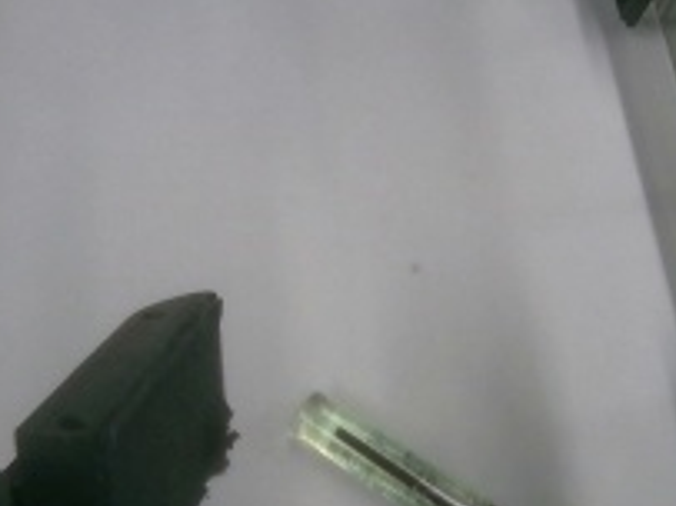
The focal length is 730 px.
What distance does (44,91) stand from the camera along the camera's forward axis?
0.614 ft

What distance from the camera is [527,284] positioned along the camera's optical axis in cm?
15.8

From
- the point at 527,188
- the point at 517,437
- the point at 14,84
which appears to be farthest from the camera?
the point at 14,84

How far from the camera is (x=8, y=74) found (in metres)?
0.190

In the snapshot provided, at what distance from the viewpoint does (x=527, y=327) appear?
154 millimetres

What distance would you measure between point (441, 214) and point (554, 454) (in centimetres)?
5.8

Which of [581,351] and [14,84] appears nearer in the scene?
[581,351]

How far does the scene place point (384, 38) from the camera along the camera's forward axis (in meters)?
0.184

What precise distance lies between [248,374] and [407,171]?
5.9 cm

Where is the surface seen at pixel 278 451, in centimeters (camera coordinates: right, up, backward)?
(-1.2, -4.1, -14.9)

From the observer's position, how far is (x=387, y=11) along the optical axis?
18.7 centimetres

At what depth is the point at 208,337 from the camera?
0.311 feet

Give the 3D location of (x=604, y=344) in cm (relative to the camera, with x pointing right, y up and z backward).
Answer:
(5.8, -2.0, -15.2)

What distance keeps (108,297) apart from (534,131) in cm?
10.6

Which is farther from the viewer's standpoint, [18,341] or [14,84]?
[14,84]

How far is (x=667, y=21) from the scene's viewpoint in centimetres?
17.0

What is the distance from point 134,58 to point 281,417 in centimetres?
9.9
